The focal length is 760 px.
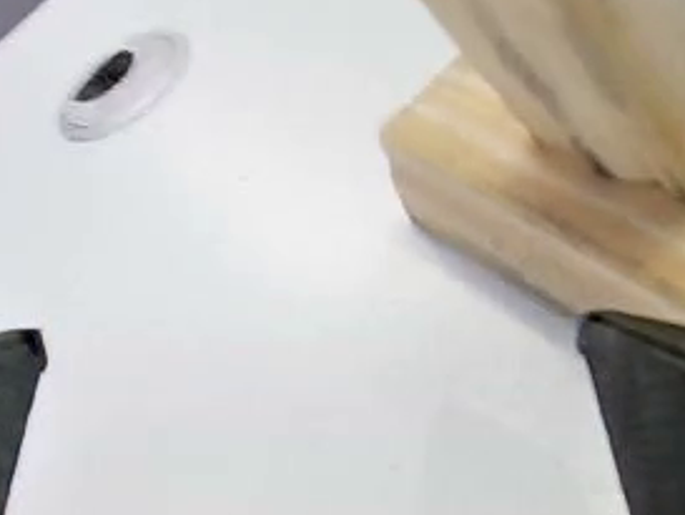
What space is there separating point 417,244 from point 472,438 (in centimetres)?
5.8

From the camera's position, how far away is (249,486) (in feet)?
0.56

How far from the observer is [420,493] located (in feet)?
0.51

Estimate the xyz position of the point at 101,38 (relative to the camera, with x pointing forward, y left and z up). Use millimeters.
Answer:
(361, 115, 104)

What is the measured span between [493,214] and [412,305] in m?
0.03

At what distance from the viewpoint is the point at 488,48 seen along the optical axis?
0.449 ft

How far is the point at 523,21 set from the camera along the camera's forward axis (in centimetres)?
12.2

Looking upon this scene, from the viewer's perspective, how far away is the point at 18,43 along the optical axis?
0.40 meters

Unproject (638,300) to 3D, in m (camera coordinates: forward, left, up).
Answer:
(0.142, -0.052, -0.008)

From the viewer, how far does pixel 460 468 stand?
0.16 m

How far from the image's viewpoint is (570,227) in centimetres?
15.2

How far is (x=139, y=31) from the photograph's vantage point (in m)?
0.35

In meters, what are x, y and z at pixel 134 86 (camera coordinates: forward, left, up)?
(0.317, 0.088, 0.072)

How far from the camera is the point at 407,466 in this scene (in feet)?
0.53

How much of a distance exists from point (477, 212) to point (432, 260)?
0.078ft
